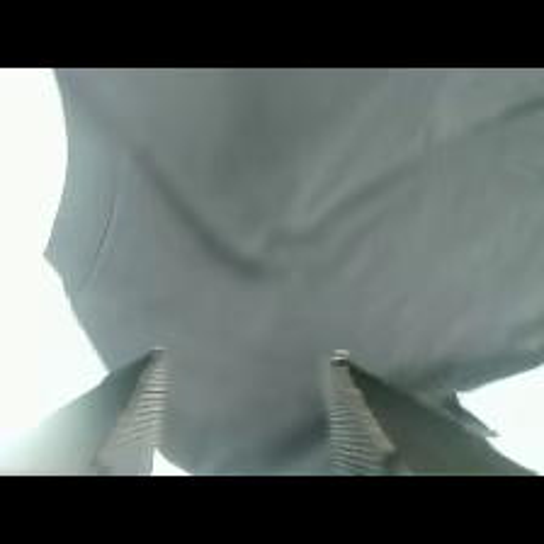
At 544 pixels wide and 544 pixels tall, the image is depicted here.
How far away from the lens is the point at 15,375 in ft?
0.949

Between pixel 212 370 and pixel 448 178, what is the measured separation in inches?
7.05

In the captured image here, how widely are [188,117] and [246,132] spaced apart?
3.1cm

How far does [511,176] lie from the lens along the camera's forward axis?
0.360 meters

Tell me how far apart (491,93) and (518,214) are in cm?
8.7

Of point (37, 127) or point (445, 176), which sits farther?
point (445, 176)

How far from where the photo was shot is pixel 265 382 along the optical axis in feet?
1.174

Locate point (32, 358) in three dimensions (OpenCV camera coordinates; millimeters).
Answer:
(-109, 38, 289)

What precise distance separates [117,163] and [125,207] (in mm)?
21

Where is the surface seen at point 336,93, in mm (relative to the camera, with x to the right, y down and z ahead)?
(41, -94, 290)

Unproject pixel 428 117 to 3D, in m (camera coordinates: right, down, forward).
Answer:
(0.096, -0.090, 0.320)

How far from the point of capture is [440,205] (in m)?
0.353

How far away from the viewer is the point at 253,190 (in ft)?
0.983

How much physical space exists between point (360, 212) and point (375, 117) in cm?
5.4

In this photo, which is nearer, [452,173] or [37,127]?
[37,127]

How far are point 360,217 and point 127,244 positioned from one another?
5.26 inches

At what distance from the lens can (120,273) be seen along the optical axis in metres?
0.290

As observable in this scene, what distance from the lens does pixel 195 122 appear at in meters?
0.270

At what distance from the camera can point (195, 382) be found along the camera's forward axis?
337 mm

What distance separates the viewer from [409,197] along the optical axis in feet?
1.119
